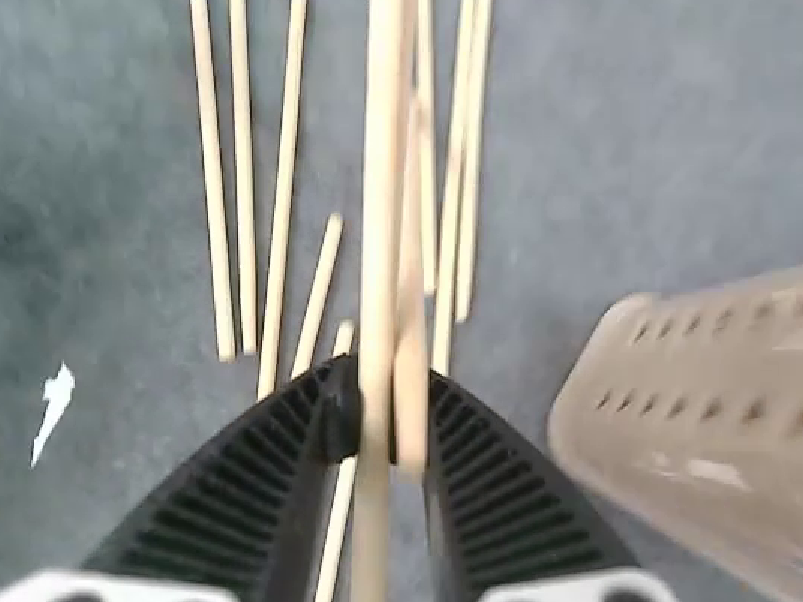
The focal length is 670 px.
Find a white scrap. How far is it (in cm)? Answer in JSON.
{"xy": [57, 391], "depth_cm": 23.2}
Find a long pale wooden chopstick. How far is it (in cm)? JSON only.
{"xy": [200, 24], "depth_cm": 25.7}
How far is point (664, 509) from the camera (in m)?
0.18
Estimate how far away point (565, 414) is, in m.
0.25
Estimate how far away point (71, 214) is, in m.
0.24
